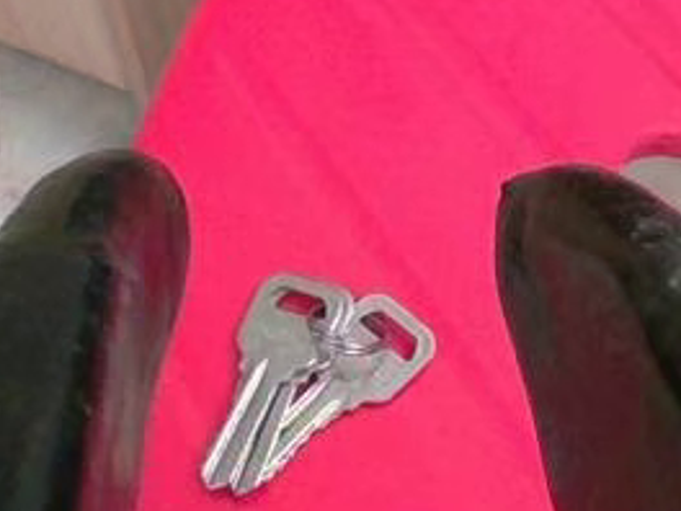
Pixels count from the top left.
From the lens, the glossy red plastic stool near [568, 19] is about 25.7 cm away.
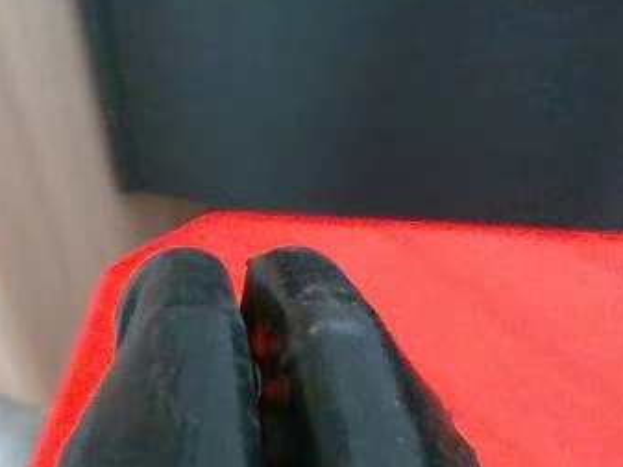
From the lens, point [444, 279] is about 27.7 cm away.
